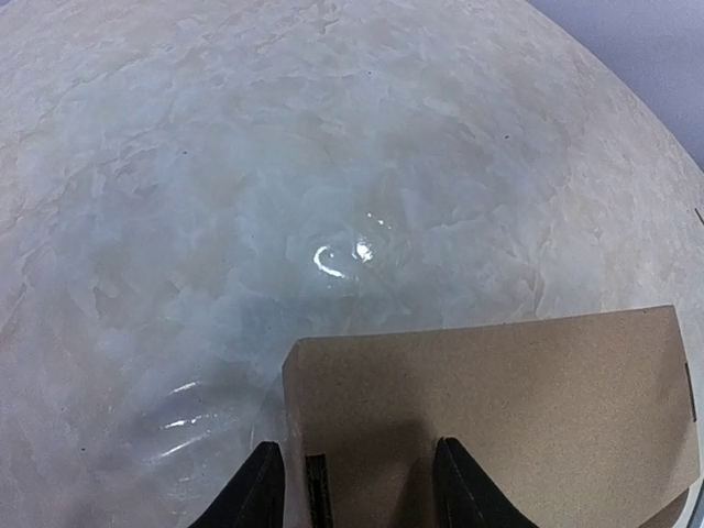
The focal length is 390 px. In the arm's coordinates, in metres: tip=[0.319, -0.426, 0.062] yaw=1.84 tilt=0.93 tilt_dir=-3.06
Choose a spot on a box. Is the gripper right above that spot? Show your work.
Box: at (495, 407)
Where the gripper would land: (357, 457)
Offset right in the picture ≈ 0.042 m
Offset up in the picture ≈ 0.011 m
Picture right, in the arm's axes = (cos(yaw), sin(yaw)) = (cos(1.84), sin(1.84)) = (-0.266, 0.964)
Picture up, in the arm's axes = (-sin(yaw), cos(yaw)) = (-0.964, -0.266)
Move = offset right · picture right + offset up · picture up = 0.042 · (-0.266, 0.964) + 0.011 · (-0.964, -0.266) = (-0.022, 0.038) m
Goal = tip + move = (0.319, -0.426) + (-0.022, 0.038) = (0.297, -0.388) m
Length of the move = √((-0.022)² + 0.038²) = 0.044 m
Lined up (within 0.02 m)? 0.044 ≥ 0.02, so no
